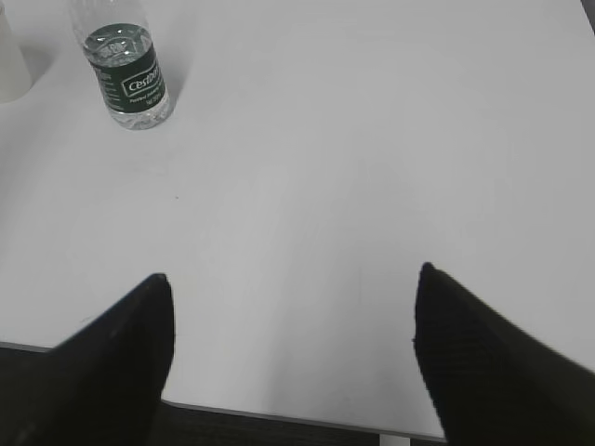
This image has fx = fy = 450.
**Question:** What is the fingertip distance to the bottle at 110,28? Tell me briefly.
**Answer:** 33.5 cm in a straight line.

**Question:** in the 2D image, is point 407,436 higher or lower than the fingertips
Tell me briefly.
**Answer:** Point 407,436 is lower in the 2D image.

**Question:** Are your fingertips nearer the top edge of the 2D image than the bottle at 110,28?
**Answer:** No.

